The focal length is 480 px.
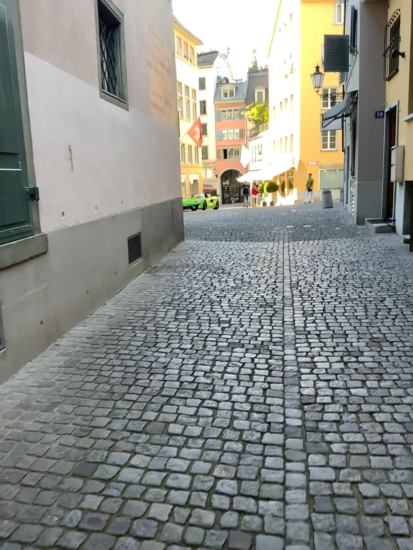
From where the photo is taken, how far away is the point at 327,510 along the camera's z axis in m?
1.88

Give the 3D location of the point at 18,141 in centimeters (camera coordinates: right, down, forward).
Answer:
(-122, -87, 311)

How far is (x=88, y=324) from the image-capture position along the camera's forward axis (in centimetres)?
423

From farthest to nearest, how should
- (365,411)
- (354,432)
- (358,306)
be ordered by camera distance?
(358,306) > (365,411) > (354,432)

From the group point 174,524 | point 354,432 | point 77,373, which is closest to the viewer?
point 174,524

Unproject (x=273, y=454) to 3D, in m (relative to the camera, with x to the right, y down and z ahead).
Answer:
(0.31, 0.84, 2.26)

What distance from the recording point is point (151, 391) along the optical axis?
2923 mm

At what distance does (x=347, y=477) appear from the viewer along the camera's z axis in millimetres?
2065

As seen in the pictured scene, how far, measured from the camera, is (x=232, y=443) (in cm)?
236

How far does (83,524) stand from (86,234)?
10.3 feet

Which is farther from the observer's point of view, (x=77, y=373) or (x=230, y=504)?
(x=77, y=373)

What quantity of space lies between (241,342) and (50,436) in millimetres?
1755

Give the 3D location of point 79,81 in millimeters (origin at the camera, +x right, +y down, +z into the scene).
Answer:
(-1186, -1807, 4437)

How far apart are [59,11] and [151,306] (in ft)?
8.95

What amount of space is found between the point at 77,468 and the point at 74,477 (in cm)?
6

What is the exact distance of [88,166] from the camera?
467 centimetres

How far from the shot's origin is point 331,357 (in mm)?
3391

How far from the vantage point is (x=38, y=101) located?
3579 mm

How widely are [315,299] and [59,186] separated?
2716mm

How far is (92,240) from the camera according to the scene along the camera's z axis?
188 inches

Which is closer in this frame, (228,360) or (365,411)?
(365,411)

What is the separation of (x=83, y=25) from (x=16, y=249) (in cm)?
267

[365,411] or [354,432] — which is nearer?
[354,432]
